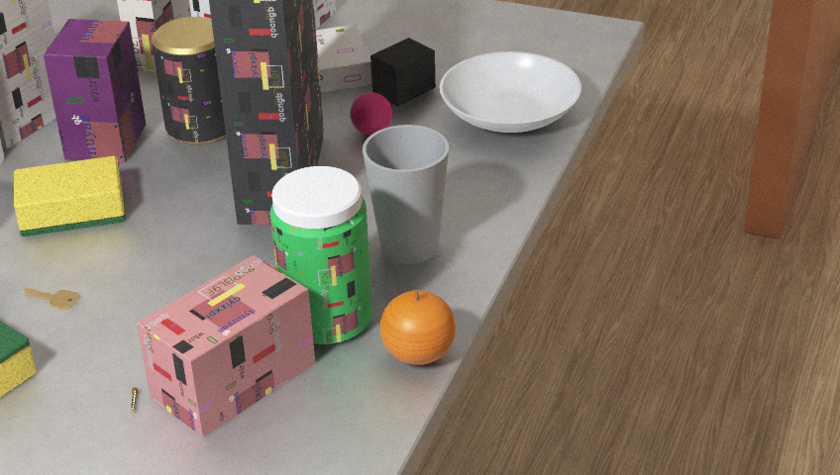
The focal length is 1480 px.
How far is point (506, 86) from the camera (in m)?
1.56
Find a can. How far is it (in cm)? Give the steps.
Location: (188, 80)
Edges: (180, 19), (195, 143)
Apparent size = √((195 − 180)² + (143 − 19)²) = 125 px
Actual size ≈ 12.5 cm
Depth = focal length × actual size / apparent size = 1480 × 12.5 / 125 = 148.0 cm
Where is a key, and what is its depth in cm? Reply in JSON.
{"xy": [56, 299], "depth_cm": 129.5}
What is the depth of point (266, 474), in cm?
111.9
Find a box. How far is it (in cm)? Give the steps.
Location: (227, 343)
Edges: (150, 391), (308, 296)
Apparent size = √((308 − 150)² + (391 − 296)²) = 184 px
Actual size ≈ 14.8 cm
Depth = focal length × actual size / apparent size = 1480 × 14.8 / 184 = 119.0 cm
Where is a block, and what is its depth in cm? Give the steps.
Location: (403, 71)
Edges: (373, 86), (434, 57)
Apparent size = √((434 − 373)² + (86 − 57)²) = 68 px
Actual size ≈ 7.1 cm
Depth = focal length × actual size / apparent size = 1480 × 7.1 / 68 = 154.5 cm
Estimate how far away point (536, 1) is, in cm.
307.6
